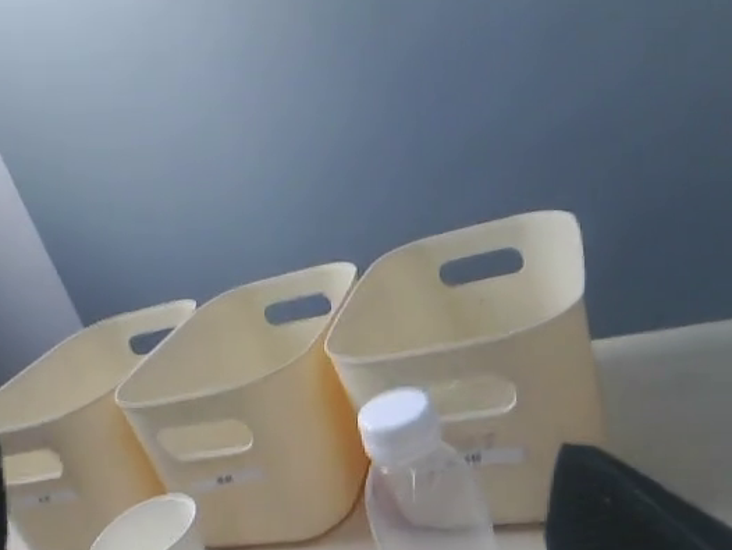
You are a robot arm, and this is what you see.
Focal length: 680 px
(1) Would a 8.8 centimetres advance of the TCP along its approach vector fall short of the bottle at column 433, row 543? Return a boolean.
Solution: True
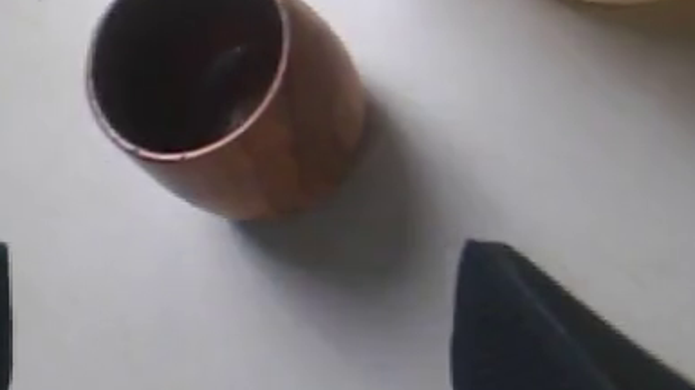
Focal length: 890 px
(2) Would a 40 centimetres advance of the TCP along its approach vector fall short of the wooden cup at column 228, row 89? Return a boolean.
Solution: False
